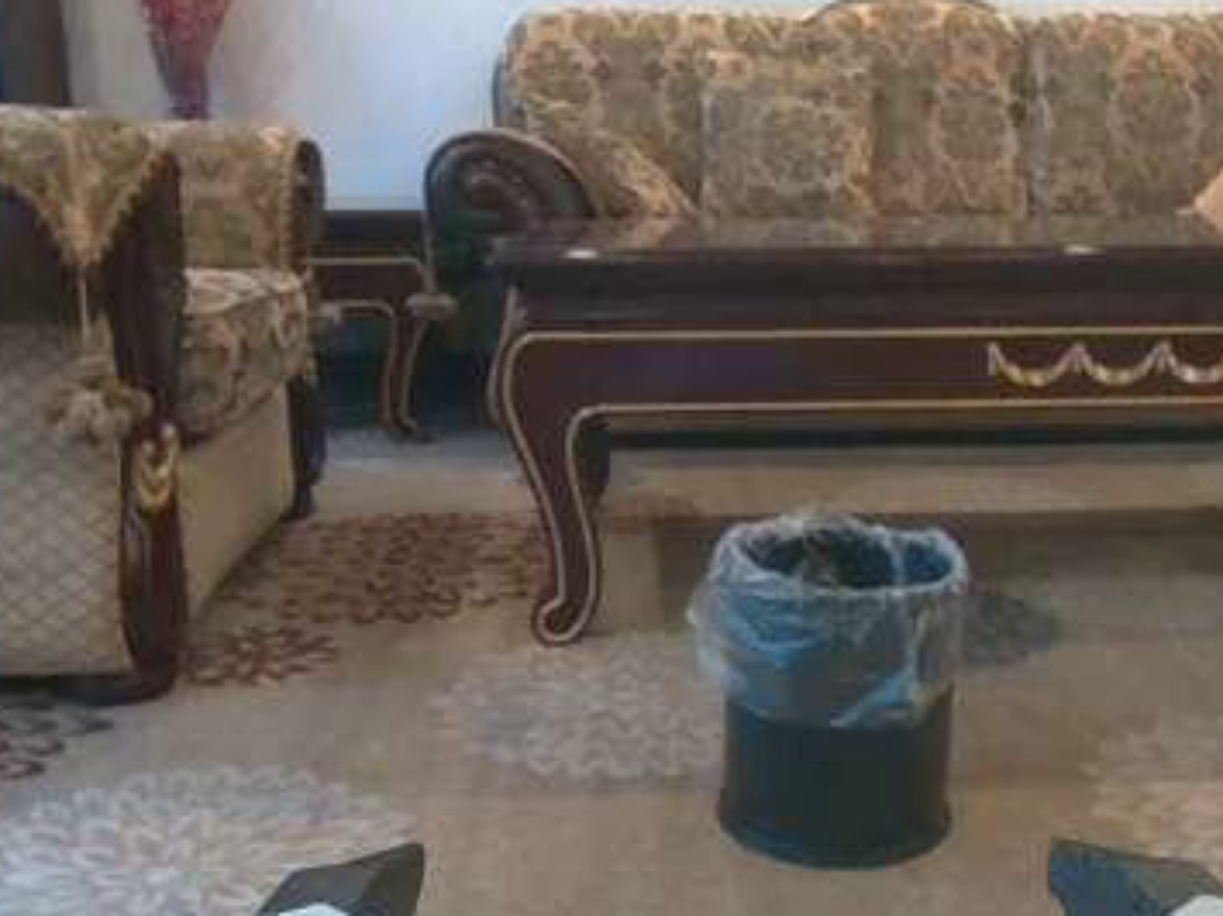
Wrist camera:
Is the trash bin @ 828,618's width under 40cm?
yep
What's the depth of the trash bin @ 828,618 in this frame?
The camera is 117.6cm from the trash bin @ 828,618.
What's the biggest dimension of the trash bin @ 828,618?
Best guess, 33.6cm.
